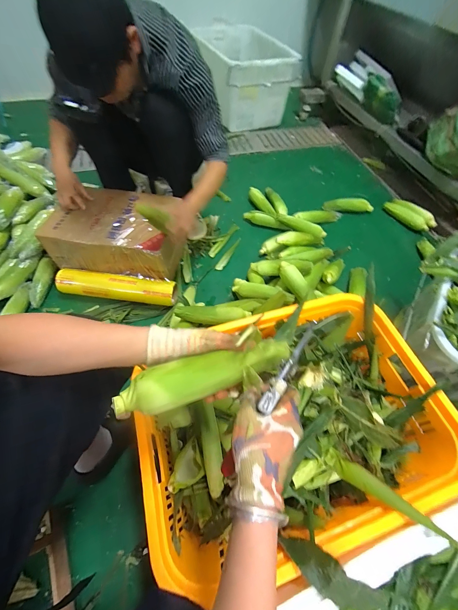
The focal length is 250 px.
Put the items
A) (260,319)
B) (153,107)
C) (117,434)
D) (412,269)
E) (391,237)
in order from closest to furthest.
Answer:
(260,319), (117,434), (153,107), (412,269), (391,237)

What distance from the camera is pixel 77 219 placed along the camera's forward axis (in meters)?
0.900

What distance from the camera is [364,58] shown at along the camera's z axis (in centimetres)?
150.5

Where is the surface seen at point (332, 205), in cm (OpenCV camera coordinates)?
(52.4, -50.4, 127.6)

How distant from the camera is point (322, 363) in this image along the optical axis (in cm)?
43.6

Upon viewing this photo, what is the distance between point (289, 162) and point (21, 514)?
5.735 ft

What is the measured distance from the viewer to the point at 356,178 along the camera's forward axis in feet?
4.711

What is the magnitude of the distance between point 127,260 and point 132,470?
63.8cm

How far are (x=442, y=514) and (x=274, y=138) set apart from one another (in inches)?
73.70

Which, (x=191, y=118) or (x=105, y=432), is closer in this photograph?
(x=105, y=432)

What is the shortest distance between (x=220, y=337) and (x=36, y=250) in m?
0.953

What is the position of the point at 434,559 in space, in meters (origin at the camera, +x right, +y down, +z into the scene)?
(0.410, 0.508, 0.502)

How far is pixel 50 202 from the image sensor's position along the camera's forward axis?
1.091m

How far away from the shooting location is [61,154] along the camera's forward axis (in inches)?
44.76

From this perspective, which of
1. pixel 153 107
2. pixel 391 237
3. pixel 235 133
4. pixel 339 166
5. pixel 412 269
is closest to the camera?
pixel 153 107

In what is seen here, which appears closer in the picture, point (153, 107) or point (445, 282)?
point (445, 282)

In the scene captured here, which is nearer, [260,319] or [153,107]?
[260,319]

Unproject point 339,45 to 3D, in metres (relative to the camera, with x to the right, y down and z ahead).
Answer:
(0.721, -1.698, 1.646)

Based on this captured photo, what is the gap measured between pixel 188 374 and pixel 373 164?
1849 millimetres

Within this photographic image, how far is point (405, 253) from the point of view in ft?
3.702

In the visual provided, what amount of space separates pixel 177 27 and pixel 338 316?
2.920 feet

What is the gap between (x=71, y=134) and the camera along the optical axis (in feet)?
3.420

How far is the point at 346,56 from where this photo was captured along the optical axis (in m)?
1.677
